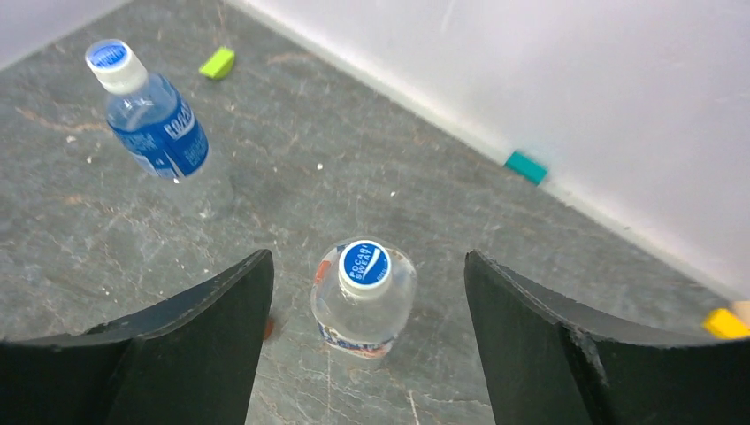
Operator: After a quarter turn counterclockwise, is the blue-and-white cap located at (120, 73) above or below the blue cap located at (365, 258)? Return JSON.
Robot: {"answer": "below"}
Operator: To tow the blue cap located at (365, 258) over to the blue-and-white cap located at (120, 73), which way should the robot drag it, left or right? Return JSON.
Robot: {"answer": "left"}
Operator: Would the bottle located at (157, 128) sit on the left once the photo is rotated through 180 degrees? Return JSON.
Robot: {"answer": "no"}
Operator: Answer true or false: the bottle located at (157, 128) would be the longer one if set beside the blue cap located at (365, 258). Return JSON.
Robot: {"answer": "true"}
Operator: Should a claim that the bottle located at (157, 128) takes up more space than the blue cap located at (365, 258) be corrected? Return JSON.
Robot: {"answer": "no"}
